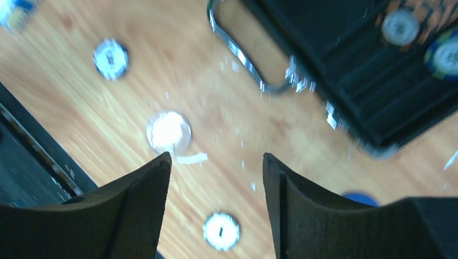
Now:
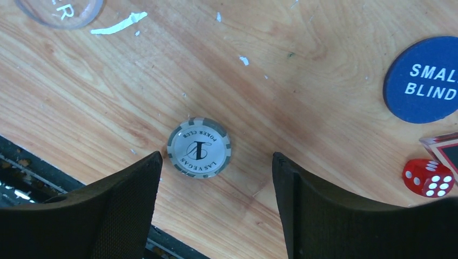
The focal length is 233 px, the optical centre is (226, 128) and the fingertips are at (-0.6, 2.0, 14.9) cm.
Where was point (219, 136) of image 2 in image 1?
[233, 225]
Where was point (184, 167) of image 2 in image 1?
[210, 240]
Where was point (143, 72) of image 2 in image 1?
[198, 182]
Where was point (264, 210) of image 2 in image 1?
out of view
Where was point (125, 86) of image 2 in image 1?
[187, 187]
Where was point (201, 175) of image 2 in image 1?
[220, 248]
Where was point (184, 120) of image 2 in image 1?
[215, 211]
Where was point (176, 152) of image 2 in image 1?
[208, 230]
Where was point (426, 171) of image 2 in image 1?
out of view
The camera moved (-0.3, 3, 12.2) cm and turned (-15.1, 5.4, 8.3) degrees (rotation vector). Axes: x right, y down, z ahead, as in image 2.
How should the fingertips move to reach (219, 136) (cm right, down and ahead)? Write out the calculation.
Match in image 1: (233, 225)
Lens distortion: small
Without the rotation = (233, 225) rotated by (15.1, -5.4, -8.3) degrees = (220, 158)
Parallax in y = 158 - 136 = 22 px
Pixels from centre = 158 - 128 = 30 px
Depth = (focal length * move down - pixels from centre * move ahead) / parallax = (233 * 3 - 30 * 12.2) / 22 = (699 - 366) / 22 = 333 / 22 = 15.1 cm
Right of the camera = (x - centre x) * depth / focal length = (219 - 226) * 15.1 / 233 = -0.5 cm
Down from the camera = (y - centre y) * depth / focal length = (136 - 128) * 15.1 / 233 = 0.5 cm
From the fingertips = (right, down, depth) - fingertips = (-0.5, 0.5, 15.1) - (-0.6, 2.0, 14.9) = (0.1, -1.5, 0.2) cm
Between the fingers? maybe
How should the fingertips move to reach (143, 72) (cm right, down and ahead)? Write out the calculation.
Match in image 1: (198, 182)
Lens distortion: small
Without the rotation = (198, 182) rotated by (15.1, -5.4, -8.3) degrees = (180, 125)
Parallax in y = 125 - 72 = 53 px
Pixels from centre = 125 - 128 = -3 px
Depth = (focal length * move down - pixels from centre * move ahead) / parallax = (233 * 3 - (-3) * 12.2) / 53 = (699 - (-36.6)) / 53 = 735.6 / 53 = 13.9 cm
Right of the camera = (x - centre x) * depth / focal length = (143 - 226) * 13.9 / 233 = -5.0 cm
Down from the camera = (y - centre y) * depth / focal length = (72 - 128) * 13.9 / 233 = -3.3 cm
From the fingertips = (right, down, depth) - fingertips = (-5.0, -3.3, 13.9) - (-0.6, 2.0, 14.9) = (-4.4, -5.3, -1.0) cm
Between the fingers? no
